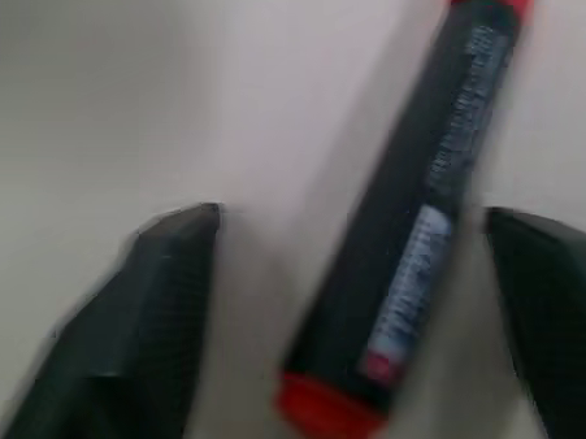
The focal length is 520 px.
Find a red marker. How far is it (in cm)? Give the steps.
Position in the image: (429, 194)
Edge pixels: (377, 167), (463, 205)
Size in pixels = √((463 - 377)² + (205 - 167)²) = 94 px
Real size ≈ 1.7 cm
Distance = focal length × real size / size in pixels = 520 × 1.7 / 94 = 9.4 cm
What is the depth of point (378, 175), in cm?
9.5
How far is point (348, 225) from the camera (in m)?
0.091
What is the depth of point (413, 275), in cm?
8.4
